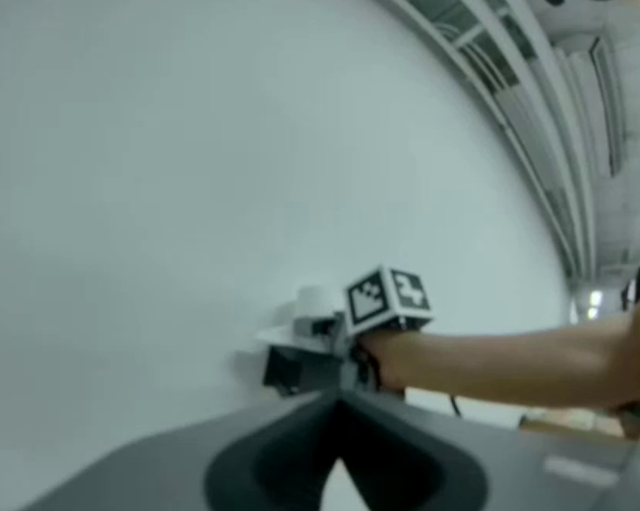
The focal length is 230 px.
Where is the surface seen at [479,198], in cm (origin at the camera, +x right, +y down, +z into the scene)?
(68.1, -26.1, 88.0)

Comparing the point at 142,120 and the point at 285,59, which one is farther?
the point at 285,59

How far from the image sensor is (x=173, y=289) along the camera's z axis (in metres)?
0.332

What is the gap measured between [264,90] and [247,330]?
482mm

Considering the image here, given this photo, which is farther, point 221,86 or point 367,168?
point 367,168

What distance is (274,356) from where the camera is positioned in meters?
0.370

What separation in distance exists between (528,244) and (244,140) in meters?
1.791

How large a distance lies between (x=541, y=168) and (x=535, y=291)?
98.7cm

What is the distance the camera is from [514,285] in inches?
41.00

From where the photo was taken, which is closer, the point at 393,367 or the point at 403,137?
the point at 393,367

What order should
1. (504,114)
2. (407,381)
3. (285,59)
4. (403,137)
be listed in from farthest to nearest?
(504,114) > (403,137) > (285,59) > (407,381)

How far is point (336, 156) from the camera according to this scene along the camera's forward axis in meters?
0.517

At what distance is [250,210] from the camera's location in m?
0.409

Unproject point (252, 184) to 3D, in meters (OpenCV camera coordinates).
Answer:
(-0.123, -0.131, 0.415)

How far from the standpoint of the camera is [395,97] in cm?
66.5

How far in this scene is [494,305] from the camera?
873 millimetres

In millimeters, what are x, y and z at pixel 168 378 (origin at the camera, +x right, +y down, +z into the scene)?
(-241, 187, 306)

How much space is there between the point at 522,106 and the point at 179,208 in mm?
1802

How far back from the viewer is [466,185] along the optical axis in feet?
2.720

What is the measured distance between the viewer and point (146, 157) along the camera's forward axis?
0.329 meters

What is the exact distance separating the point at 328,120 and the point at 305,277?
0.372 meters

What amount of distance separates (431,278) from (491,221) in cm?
59.7

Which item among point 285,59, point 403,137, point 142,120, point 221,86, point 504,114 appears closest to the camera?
point 142,120
